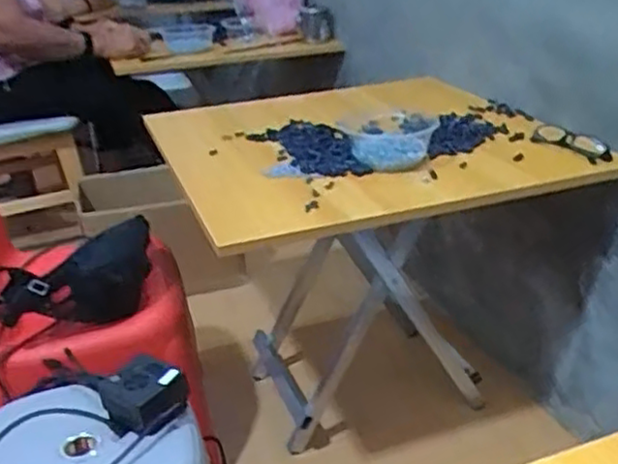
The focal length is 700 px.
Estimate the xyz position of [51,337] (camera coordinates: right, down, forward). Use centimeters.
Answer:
(-35.8, 14.7, 97.3)

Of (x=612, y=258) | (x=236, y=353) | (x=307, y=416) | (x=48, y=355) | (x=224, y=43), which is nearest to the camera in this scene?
(x=48, y=355)

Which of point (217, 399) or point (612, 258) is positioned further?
point (217, 399)

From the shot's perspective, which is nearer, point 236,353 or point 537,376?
point 537,376

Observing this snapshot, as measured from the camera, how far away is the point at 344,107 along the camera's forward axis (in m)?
1.42

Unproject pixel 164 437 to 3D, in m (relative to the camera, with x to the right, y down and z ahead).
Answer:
(-0.164, 0.232, 0.787)

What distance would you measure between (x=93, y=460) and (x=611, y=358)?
2.612 feet

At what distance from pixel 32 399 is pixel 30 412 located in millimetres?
23

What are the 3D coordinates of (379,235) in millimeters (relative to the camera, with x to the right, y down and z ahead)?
(113, 6, 1119)

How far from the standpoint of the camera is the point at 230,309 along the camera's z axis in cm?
172.1

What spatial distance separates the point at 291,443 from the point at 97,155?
4.473ft

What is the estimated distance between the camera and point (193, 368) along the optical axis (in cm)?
106.0

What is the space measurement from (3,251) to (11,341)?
24.3 centimetres

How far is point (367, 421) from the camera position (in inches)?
48.98

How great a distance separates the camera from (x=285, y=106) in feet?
4.53

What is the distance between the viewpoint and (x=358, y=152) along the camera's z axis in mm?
992

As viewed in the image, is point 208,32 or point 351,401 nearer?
point 351,401

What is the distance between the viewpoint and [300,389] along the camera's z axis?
4.733 feet

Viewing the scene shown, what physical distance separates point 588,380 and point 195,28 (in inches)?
54.87

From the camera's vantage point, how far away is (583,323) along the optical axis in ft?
3.75

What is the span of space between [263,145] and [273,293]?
33.61 inches

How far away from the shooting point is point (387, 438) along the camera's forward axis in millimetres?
1231

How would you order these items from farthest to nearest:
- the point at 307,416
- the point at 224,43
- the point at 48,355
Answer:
the point at 224,43 → the point at 307,416 → the point at 48,355
